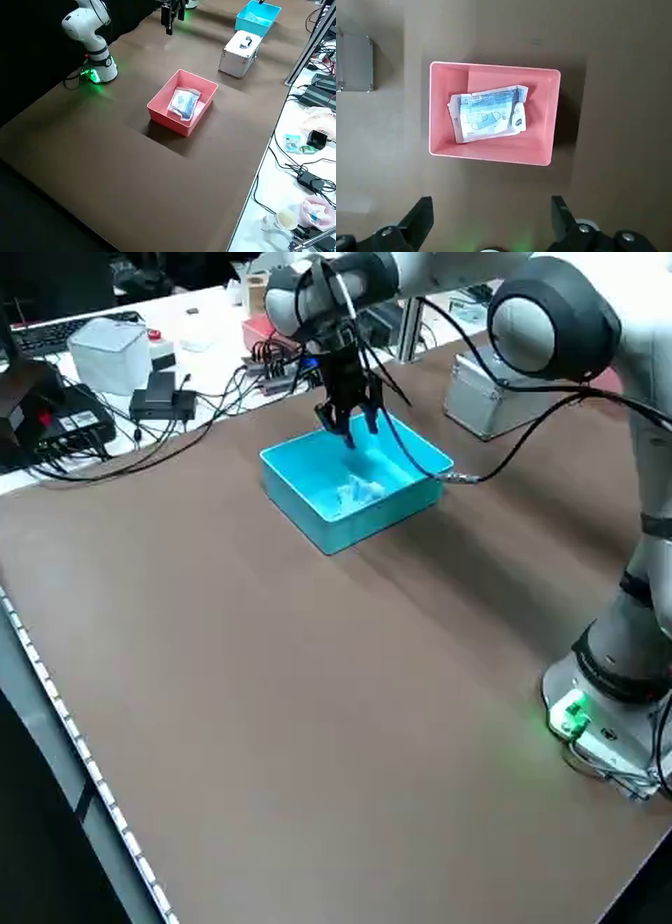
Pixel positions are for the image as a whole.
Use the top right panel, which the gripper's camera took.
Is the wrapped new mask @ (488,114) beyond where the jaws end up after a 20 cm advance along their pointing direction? yes
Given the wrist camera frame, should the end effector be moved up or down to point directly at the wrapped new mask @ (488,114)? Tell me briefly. Up in the wrist-cam view.
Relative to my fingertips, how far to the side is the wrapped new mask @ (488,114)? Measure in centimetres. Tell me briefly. Around 4.1 cm left.
